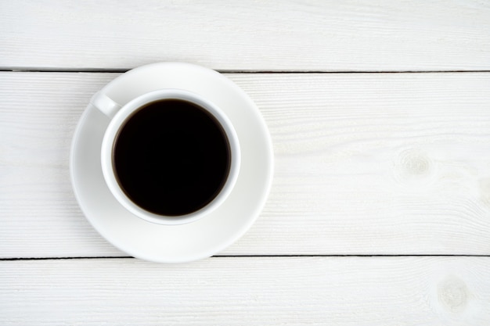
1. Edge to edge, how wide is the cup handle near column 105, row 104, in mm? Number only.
11
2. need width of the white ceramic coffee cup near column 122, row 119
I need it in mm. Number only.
93
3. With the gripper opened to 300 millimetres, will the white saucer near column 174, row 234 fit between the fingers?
yes
